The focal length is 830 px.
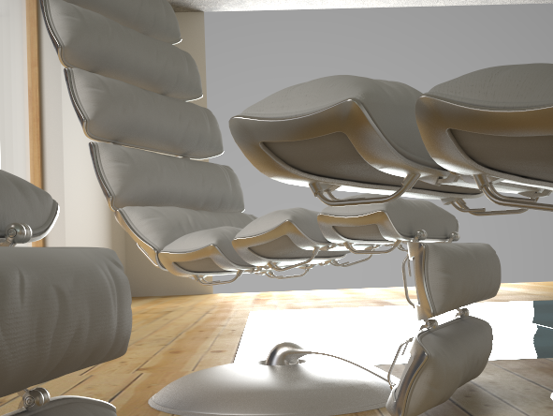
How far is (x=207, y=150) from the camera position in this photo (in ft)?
6.72

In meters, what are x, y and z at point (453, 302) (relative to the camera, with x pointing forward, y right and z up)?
(1.35, 0.29, -0.15)

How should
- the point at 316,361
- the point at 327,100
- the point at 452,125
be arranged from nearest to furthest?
the point at 452,125 → the point at 327,100 → the point at 316,361

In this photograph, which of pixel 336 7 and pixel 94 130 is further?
pixel 336 7

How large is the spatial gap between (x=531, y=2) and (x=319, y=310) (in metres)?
4.25

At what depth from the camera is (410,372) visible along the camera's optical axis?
133 cm

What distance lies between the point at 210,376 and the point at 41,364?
1.01m

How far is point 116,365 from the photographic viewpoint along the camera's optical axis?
2308 millimetres

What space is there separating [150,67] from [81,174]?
3808 mm

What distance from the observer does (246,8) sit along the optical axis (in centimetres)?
724

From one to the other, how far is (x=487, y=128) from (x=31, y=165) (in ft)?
15.2

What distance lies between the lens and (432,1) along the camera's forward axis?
7.18 metres

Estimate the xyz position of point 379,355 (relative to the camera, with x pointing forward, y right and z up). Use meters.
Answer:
(2.31, 0.29, -0.41)

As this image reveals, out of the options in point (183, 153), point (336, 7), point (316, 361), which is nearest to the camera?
point (316, 361)

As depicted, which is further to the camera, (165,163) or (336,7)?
(336,7)

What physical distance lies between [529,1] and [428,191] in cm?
688

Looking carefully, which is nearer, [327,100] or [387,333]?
[327,100]

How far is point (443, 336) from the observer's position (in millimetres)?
1477

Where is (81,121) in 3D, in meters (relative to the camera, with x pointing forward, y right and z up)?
(1.61, -0.37, 0.17)

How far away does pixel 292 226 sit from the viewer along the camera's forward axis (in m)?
1.42

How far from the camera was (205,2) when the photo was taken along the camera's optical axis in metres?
7.02

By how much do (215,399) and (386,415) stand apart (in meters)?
0.32

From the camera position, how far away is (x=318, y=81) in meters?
0.66
